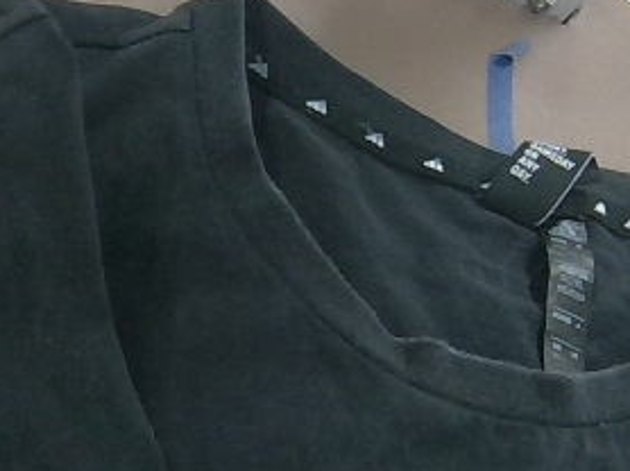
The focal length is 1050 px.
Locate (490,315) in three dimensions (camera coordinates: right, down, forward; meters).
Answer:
(0.051, 0.024, 0.312)

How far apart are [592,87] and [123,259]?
0.208m

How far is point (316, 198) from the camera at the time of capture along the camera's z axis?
308mm

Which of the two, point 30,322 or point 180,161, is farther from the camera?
point 180,161

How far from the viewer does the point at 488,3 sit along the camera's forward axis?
394mm

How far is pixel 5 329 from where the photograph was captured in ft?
0.742

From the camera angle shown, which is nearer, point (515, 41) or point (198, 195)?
point (198, 195)

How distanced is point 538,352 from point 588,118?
111 millimetres

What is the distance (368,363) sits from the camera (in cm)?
27.9

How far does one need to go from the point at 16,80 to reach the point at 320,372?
0.103 meters

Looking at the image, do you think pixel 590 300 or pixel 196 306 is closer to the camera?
pixel 196 306

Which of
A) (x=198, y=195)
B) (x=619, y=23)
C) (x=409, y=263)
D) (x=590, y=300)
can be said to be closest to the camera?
(x=198, y=195)

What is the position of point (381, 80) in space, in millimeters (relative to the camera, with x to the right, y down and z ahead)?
(21, -50, 353)

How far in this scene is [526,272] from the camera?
1.085 ft

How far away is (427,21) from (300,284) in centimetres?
13.4

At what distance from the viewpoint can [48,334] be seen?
23.3 centimetres

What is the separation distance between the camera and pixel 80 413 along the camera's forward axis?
0.229m

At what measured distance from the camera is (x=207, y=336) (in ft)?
0.865

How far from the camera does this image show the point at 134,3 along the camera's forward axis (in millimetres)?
326

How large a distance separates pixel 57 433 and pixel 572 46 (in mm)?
260

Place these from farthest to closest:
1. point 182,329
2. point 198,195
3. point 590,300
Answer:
1. point 590,300
2. point 198,195
3. point 182,329

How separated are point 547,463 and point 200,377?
0.330 ft

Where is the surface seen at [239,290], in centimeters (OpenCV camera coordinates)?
(-2.0, 1.4, 27.5)
